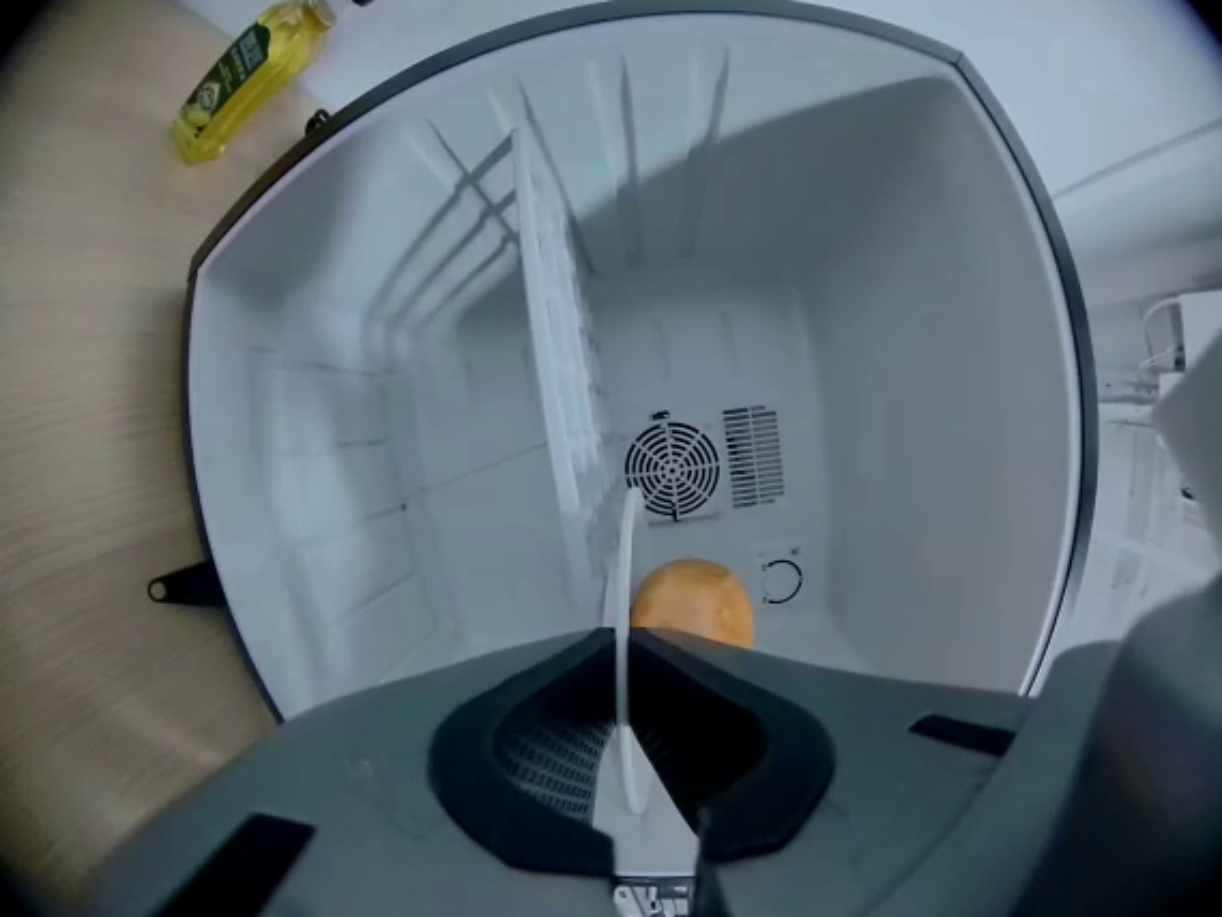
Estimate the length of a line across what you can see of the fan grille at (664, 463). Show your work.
Real span ≈ 8.1 cm
Endpoints: (636, 441), (709, 497)
Span in the image = √((709 - 636)² + (497 - 441)²) = 92 px
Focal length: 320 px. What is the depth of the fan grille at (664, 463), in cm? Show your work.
Depth = focal length × real span / span in the image = 320 × 8.1 / 92 = 28.2 cm
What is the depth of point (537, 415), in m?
0.27
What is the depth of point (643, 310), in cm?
25.6
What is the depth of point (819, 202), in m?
0.14
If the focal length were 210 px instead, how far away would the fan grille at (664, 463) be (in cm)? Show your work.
Depth = focal length × real span / span in the image = 210 × 8.1 / 92 = 18.5 cm
